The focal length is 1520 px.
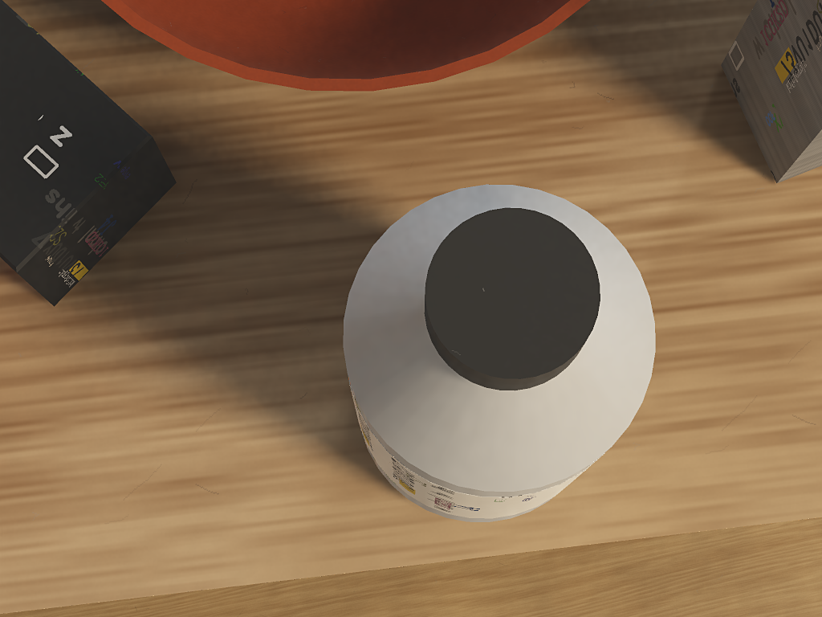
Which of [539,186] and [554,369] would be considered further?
[539,186]

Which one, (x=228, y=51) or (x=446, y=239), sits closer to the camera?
(x=446, y=239)

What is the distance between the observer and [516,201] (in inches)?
11.62

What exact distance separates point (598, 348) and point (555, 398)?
1.2cm

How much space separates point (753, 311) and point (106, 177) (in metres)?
0.17

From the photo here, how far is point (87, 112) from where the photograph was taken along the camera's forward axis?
35.8cm

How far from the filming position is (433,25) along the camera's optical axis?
15.32 inches

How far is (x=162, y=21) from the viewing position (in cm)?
36.5

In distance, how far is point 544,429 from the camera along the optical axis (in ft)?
0.92

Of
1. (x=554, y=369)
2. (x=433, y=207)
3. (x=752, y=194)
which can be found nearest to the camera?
(x=554, y=369)

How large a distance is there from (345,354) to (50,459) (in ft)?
0.39

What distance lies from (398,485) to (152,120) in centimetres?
11.8

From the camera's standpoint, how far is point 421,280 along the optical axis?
0.28 meters

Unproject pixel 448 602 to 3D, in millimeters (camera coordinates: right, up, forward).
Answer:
(27, -212, 1095)

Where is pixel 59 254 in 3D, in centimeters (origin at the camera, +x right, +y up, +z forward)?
(-8.4, 1.3, 36.5)

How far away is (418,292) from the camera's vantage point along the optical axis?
27.9 cm

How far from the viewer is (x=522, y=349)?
258 millimetres

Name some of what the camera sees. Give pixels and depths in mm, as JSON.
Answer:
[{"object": "bottle", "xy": [495, 349], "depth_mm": 258}]
